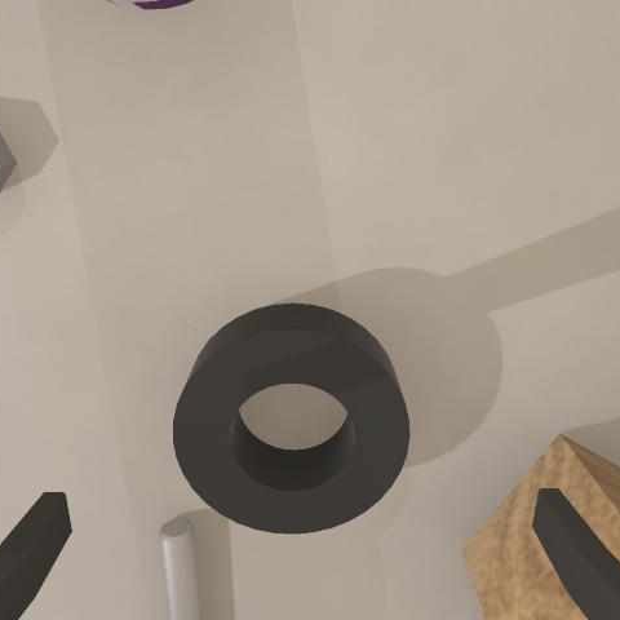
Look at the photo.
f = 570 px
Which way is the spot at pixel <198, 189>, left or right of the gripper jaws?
left
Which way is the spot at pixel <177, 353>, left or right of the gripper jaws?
left
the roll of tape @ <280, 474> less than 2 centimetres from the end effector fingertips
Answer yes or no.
no
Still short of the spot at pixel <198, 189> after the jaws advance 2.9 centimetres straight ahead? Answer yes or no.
yes
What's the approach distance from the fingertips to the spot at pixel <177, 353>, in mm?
46 millimetres
